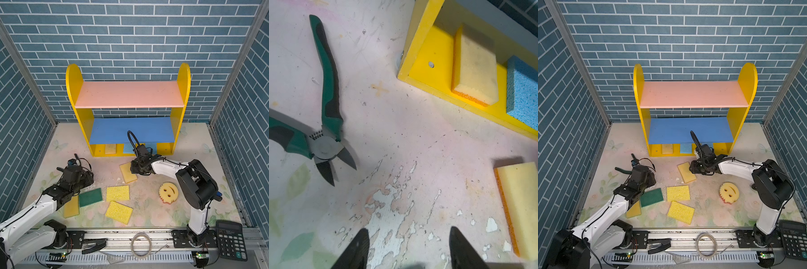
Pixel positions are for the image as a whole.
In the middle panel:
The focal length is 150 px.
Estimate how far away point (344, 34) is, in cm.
20.1
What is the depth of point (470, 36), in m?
0.235
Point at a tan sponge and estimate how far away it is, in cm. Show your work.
Location: (475, 69)
Opposite edges: (474, 102), (478, 31)
Size in the image = √((478 − 474)² + (102 − 31)²) = 71 px
Actual size ≈ 11.4 cm
Depth = focal length × actual size / size in the image = 150 × 11.4 / 71 = 24.1 cm
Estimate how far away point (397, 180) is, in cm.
17.9
